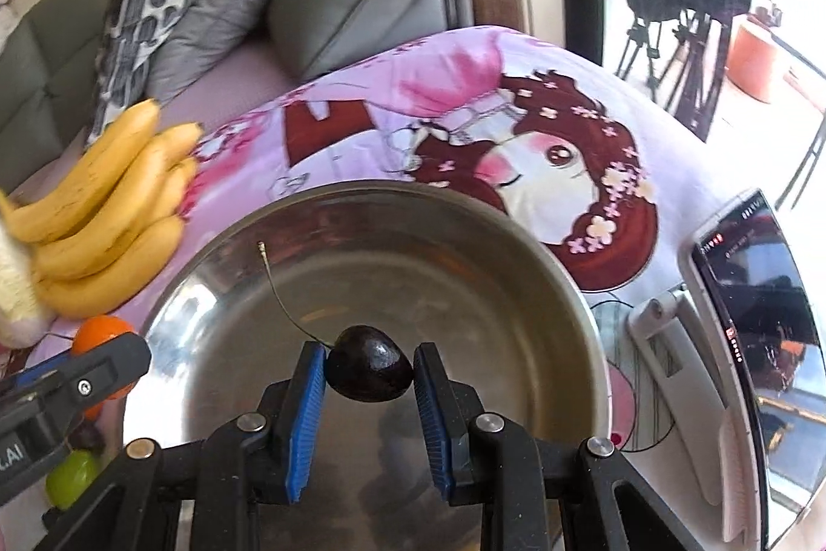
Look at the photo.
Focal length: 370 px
please estimate depth for the steel bowl
Give it in centimetres.
Approx. 14.8 cm.
What's the dark cherry's width, in centimetres?
Approx. 2.8 cm.
